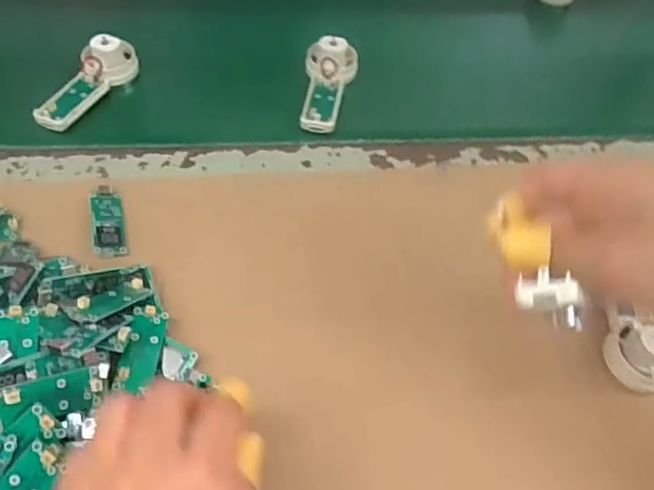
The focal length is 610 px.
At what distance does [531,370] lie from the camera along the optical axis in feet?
1.138

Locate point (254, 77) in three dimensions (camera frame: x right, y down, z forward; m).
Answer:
(-0.090, -0.206, 0.751)

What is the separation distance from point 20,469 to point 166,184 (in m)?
0.199

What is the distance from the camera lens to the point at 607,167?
0.252m

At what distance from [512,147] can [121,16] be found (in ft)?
1.551

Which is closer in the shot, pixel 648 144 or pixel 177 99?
pixel 648 144

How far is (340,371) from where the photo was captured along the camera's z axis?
36.5cm

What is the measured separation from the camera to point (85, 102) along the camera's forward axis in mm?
445

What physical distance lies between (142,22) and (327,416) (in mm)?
524

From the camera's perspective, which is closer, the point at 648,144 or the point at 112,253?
the point at 112,253

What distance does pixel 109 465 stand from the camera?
8.45 inches

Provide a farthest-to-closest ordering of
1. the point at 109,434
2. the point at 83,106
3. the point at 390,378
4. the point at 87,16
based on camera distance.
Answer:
the point at 87,16
the point at 83,106
the point at 390,378
the point at 109,434

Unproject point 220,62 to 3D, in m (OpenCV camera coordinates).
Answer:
(-0.129, -0.220, 0.733)

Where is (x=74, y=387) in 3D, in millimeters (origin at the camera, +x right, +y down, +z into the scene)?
(-118, 67, 284)

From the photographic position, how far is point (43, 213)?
381 mm

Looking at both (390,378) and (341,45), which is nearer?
(390,378)

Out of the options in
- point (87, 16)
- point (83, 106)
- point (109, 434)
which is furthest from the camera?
point (87, 16)

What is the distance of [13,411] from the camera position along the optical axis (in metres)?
0.262

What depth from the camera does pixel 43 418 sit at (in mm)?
264

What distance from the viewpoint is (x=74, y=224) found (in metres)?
0.379

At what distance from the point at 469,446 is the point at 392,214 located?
14.5cm

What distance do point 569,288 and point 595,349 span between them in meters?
0.127

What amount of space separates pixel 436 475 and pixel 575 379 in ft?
0.311
